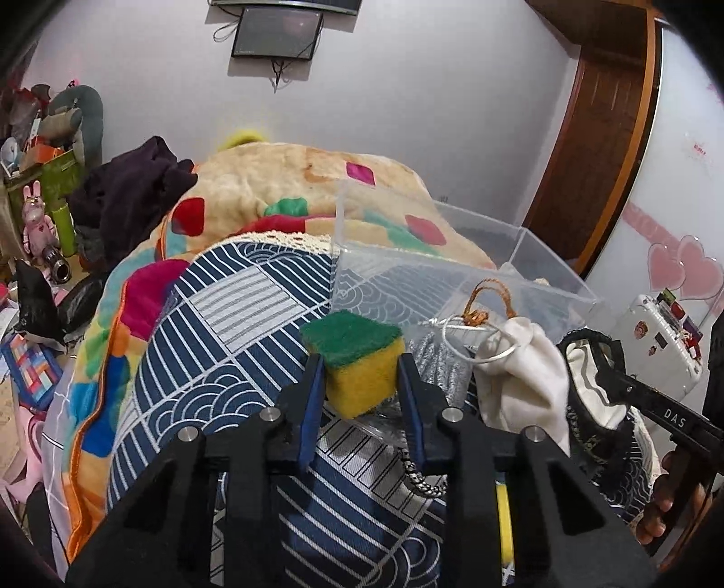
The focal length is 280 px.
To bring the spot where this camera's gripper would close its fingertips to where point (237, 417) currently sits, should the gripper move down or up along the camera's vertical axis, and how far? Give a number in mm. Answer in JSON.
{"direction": "down", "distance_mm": 35}

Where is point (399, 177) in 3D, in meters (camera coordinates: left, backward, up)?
(-0.113, -0.797, 0.354)

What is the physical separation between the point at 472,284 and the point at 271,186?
547mm

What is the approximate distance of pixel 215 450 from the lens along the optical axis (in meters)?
0.06

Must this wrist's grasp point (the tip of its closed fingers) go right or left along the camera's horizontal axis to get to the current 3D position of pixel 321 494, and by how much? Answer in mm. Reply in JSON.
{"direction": "left", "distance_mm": 21}

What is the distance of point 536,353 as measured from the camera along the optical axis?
14.5 centimetres

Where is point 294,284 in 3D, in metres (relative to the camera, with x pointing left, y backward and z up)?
(0.059, -0.235, 0.008)

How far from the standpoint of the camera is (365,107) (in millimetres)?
1275

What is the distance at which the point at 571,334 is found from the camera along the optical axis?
0.602 feet

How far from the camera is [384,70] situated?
1.14 metres

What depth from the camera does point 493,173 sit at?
5.837ft

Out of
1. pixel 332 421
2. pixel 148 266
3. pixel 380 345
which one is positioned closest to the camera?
pixel 380 345

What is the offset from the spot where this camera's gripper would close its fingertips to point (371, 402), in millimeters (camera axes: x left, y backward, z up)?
(-4, 17, -13)

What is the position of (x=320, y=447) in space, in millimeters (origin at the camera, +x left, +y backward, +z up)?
(23, -135, -85)

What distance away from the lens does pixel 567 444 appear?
0.11m

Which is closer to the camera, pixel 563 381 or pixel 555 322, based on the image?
pixel 563 381

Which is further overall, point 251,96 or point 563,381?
point 251,96

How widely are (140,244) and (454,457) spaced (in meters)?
0.64

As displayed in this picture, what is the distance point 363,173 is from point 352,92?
875 mm

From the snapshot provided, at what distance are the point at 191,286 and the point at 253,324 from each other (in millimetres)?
78

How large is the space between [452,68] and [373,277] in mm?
1751

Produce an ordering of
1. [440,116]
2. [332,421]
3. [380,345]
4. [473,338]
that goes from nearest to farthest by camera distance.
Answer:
1. [380,345]
2. [332,421]
3. [473,338]
4. [440,116]

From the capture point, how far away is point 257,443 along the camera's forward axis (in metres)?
0.06

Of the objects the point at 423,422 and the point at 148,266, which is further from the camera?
the point at 148,266

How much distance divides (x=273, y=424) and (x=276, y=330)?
0.12 m

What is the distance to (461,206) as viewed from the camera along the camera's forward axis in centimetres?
192.2

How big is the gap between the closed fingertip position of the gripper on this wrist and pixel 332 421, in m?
0.05
